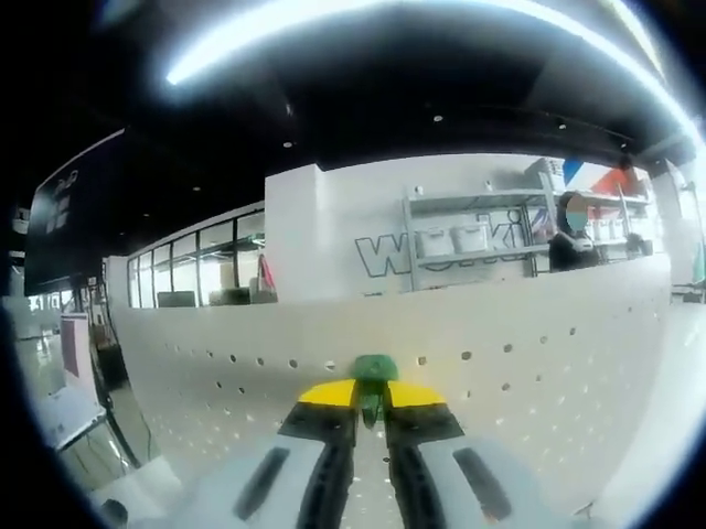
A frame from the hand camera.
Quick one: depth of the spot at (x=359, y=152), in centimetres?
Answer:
265.5 cm.
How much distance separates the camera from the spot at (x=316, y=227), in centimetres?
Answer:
255.7 cm.
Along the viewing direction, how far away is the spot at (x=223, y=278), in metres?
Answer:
3.606 m.
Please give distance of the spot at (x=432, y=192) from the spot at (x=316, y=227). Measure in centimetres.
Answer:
142.7 cm.
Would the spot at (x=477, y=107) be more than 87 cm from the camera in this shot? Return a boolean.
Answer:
True
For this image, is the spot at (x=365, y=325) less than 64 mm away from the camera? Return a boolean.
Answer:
False
